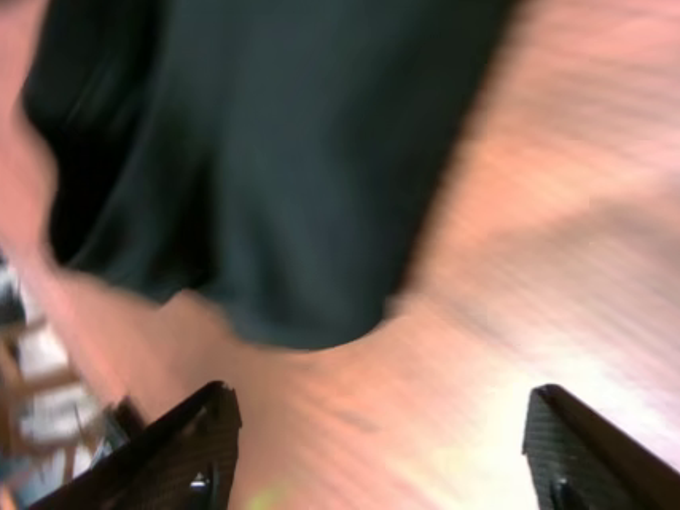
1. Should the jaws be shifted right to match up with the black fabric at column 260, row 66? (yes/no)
no
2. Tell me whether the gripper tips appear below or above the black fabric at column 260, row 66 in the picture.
below
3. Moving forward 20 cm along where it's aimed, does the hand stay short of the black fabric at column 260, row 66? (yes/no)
no
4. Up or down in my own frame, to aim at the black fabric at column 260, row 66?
up
